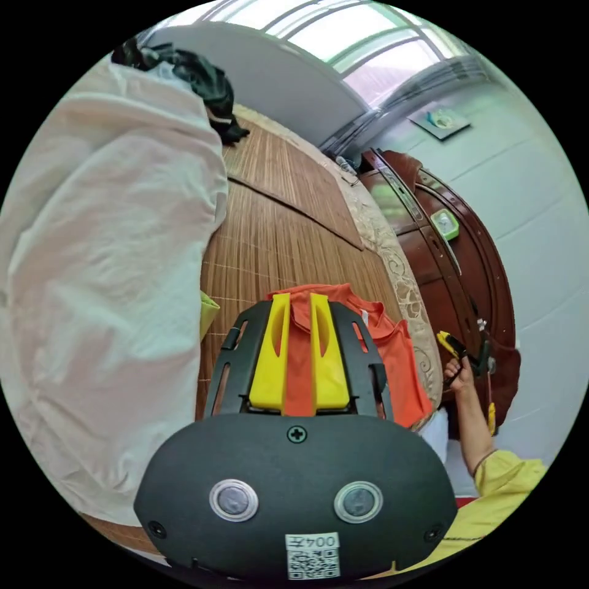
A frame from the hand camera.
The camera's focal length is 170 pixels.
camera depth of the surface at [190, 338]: 6.4in
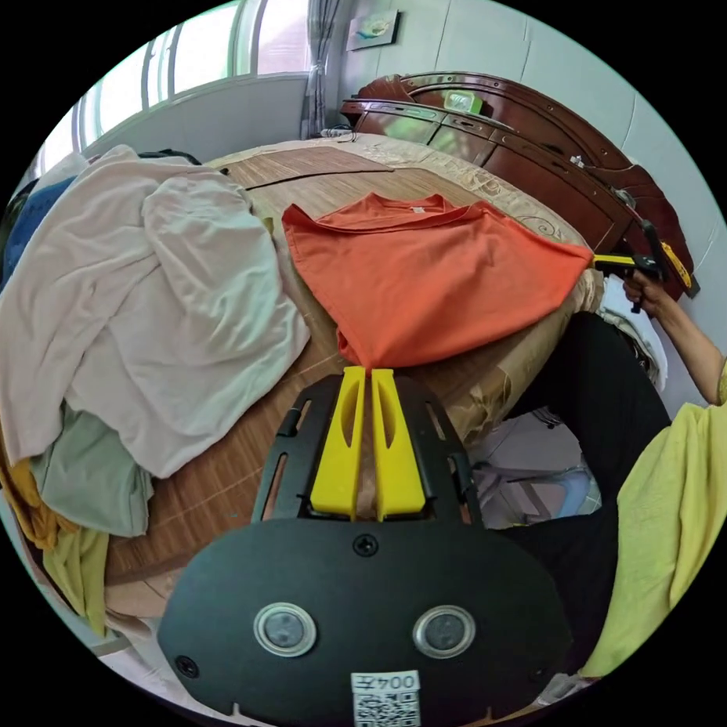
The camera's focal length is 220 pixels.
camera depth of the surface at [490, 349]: 10.5in
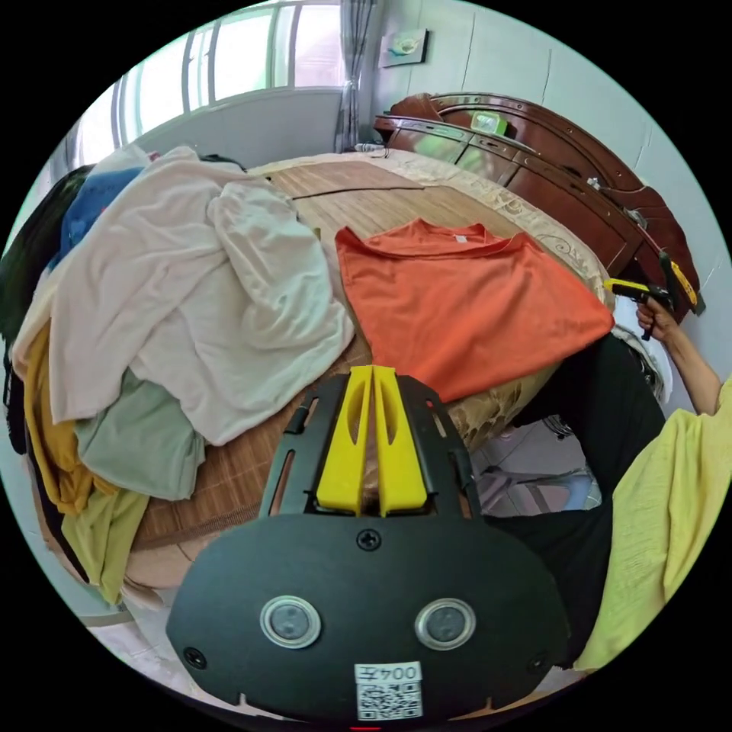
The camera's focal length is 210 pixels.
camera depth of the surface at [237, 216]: 9.6in
